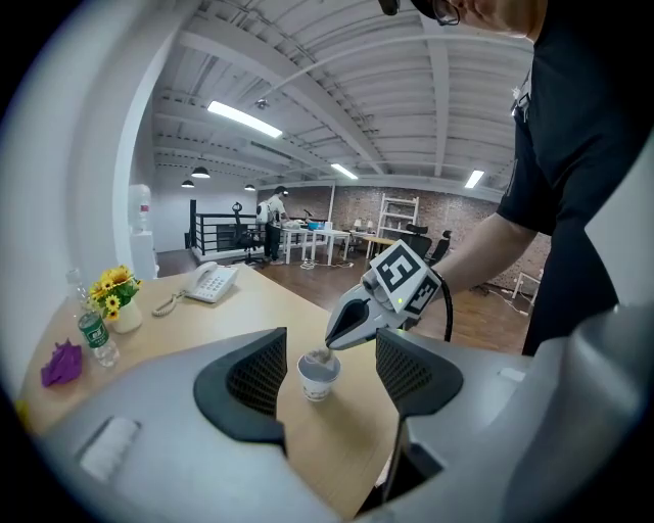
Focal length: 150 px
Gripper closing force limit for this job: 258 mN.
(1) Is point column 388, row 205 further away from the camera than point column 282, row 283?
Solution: yes
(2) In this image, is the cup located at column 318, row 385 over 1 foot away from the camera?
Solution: no
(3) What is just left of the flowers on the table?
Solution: A plastic bottle with a green label
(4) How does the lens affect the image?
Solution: It looks like a wide fisheye view, with curved lines and dark corners.
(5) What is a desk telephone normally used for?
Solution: It is used for making and receiving voice calls.
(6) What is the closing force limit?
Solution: 258 mN
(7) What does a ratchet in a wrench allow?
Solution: Turning force in one direction only
